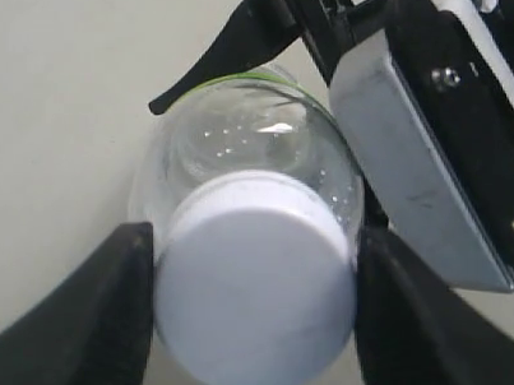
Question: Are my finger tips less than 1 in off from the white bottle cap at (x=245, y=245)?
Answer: yep

